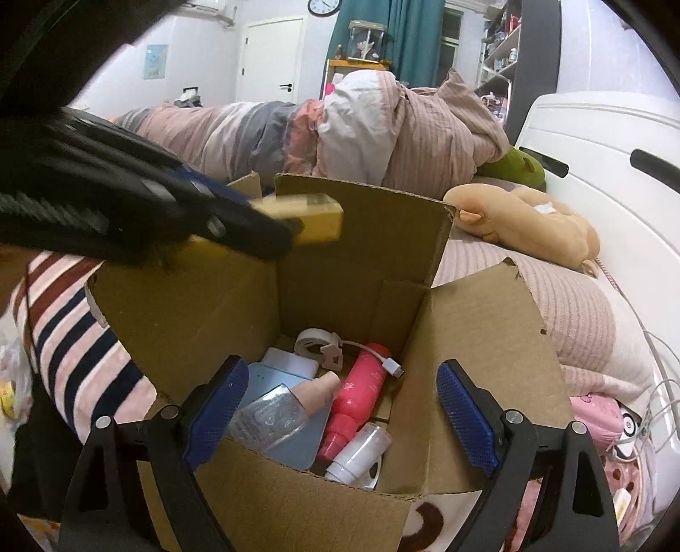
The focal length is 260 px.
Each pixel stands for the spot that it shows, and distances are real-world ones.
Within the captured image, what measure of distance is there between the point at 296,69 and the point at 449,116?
2.993 metres

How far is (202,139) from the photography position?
55.2cm

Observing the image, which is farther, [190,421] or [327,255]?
[327,255]

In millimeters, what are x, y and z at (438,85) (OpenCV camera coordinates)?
(1058, -2204, 2015)

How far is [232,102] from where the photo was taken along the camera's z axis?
261.6 cm

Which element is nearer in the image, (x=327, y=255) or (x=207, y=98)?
(x=327, y=255)

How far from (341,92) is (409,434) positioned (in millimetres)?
637

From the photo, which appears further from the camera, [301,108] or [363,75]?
[301,108]

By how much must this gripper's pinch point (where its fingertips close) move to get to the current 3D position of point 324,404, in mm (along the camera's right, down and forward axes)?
(-13, 52, 60)

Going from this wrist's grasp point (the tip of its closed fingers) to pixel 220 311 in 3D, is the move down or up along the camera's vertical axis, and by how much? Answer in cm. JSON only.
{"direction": "up", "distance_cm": 2.2}

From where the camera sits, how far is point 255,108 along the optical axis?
565mm

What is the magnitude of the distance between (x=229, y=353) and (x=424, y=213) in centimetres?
17.4

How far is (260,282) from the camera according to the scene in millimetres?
214

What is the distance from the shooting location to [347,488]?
0.084m

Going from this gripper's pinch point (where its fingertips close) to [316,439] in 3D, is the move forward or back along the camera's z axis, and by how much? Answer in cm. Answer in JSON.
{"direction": "forward", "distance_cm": 4.2}

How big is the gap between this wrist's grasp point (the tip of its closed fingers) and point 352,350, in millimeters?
130

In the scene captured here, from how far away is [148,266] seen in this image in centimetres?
10.0

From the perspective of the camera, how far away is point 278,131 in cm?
54.9

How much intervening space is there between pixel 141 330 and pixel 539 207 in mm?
597

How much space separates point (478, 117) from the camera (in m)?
0.469

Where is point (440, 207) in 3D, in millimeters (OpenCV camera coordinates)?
(67, -55, 159)

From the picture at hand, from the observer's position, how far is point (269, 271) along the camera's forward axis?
0.225m

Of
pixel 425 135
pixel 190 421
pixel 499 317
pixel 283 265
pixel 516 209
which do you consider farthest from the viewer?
pixel 425 135

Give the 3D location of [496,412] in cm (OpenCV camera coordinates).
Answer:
(5.1, 4.0, 6.8)

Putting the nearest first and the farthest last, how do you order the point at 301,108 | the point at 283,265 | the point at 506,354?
1. the point at 506,354
2. the point at 283,265
3. the point at 301,108

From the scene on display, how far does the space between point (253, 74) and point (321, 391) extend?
149.32 inches

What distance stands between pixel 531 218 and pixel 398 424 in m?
0.373
